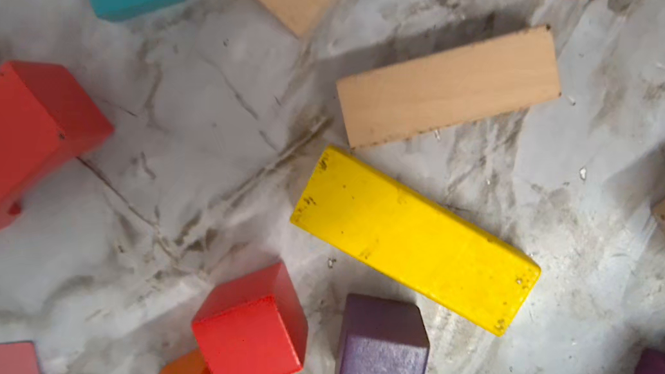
If a detector's box slid from the red cube @ (248,324) onto the purple brick @ (381,367) by mistake, did it slide right or left? Answer: Right
To make space for a caption beside the red cube @ (248,324), away from the yellow bar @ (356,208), should the image be padded on the left or right edge? Answer: Left
